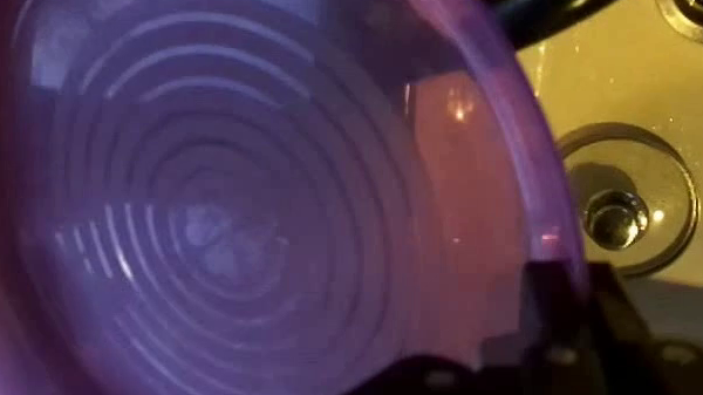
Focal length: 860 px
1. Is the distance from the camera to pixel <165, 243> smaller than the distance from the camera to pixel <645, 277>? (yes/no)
yes
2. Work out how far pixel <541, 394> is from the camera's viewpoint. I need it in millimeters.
115 mm
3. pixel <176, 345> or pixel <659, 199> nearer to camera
pixel <176, 345>
